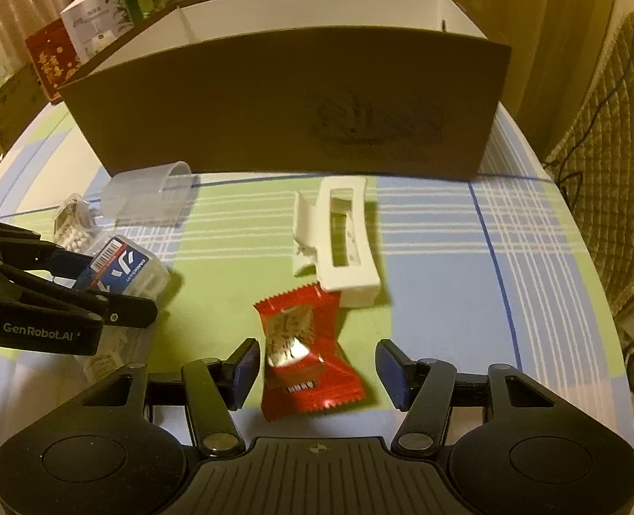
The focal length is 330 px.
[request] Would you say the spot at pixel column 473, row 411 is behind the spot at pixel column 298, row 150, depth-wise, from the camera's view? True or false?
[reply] false
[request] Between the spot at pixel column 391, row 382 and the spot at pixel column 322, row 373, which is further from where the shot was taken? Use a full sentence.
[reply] Between the spot at pixel column 322, row 373 and the spot at pixel column 391, row 382, the more distant from the lens is the spot at pixel column 322, row 373.
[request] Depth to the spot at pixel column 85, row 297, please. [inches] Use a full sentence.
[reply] The distance between the lens and the spot at pixel column 85, row 297 is 5.3 inches.
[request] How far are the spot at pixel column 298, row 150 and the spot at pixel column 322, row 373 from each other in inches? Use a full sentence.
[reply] As the crow flies, the spot at pixel column 298, row 150 to the spot at pixel column 322, row 373 is 6.5 inches.
